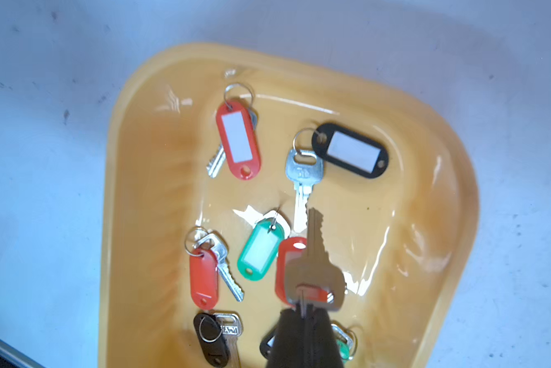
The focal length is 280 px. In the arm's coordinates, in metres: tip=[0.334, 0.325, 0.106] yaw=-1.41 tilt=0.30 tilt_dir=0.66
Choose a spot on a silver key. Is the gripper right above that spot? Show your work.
Silver key: at (316, 263)
Spot straight below the gripper: (332, 218)
Offset right in the image ≈ -0.001 m
Offset up in the image ≈ 0.015 m, ignoring height (the point only appears below the landing spot because of the viewpoint)
Image right, in the arm's axes = (cos(yaw), sin(yaw)) = (cos(-1.41), sin(-1.41)) = (0.160, -0.987)
Image up, in the arm's axes = (-sin(yaw), cos(yaw)) = (0.987, 0.160)
Move = offset right × image right + offset up × image up = -0.001 × (0.160, -0.987) + 0.015 × (0.987, 0.160) = (0.015, 0.003) m
Goal = tip + move = (0.334, 0.325) + (0.015, 0.003) = (0.349, 0.328) m
Distance to move = √(0.015² + 0.003²) = 0.015 m
Lined up (within 0.02 m)? 0.015 < 0.02, so yes
